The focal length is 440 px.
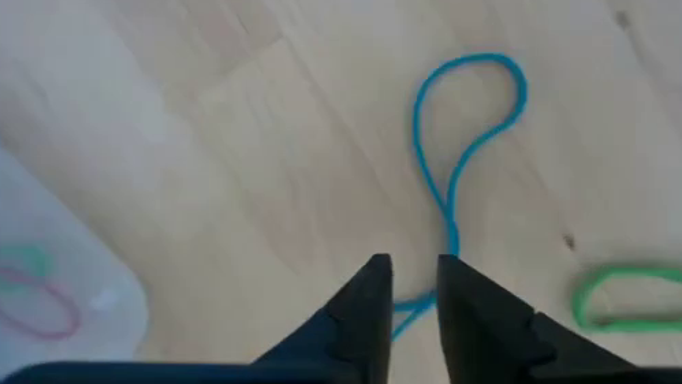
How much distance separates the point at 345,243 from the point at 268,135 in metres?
0.048

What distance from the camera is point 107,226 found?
6.92 inches

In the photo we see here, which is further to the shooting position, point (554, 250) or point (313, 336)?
point (554, 250)

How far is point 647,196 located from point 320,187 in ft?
0.374

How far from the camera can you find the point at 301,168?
161mm

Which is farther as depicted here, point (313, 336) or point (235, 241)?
point (235, 241)

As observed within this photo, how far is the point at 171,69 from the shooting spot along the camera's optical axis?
0.163 meters

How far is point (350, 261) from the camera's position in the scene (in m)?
0.163

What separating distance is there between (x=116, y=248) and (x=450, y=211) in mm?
127

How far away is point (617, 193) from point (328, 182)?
0.101 metres

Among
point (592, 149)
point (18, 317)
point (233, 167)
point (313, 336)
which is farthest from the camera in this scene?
point (18, 317)

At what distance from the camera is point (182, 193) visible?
16.9 centimetres

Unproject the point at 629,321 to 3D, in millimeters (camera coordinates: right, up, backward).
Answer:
(105, -47, -151)

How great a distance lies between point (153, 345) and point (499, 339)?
0.158 m

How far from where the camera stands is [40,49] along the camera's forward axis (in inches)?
6.65

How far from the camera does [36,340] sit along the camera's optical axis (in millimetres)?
188

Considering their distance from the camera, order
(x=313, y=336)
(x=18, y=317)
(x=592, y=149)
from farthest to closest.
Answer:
(x=18, y=317)
(x=592, y=149)
(x=313, y=336)

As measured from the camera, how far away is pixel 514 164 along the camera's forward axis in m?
0.149

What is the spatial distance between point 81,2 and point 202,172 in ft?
0.239

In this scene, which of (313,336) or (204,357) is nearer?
(313,336)

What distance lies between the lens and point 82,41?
0.166m

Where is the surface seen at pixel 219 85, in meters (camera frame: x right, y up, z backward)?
(-0.043, 0.038, -0.161)

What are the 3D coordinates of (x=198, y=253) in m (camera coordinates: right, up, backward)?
(-0.053, -0.023, -0.172)
